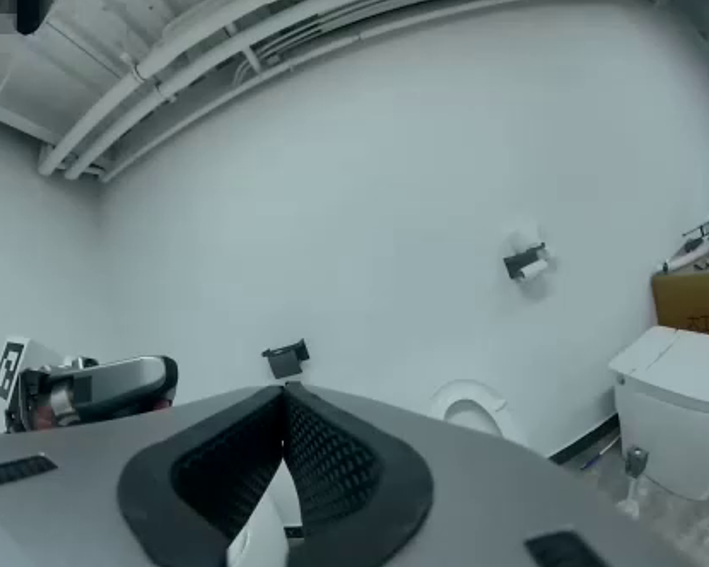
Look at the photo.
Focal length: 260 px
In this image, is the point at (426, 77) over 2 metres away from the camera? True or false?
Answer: false
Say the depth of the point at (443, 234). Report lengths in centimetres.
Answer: Maybe 110.0 centimetres.
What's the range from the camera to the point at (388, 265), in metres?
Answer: Looks like 1.110 metres.
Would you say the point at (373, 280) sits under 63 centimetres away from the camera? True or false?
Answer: false
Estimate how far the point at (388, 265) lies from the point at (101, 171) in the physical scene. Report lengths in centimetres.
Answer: They're about 192.9 centimetres apart.
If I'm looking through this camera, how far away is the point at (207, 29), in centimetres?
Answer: Looks like 68.8 centimetres.
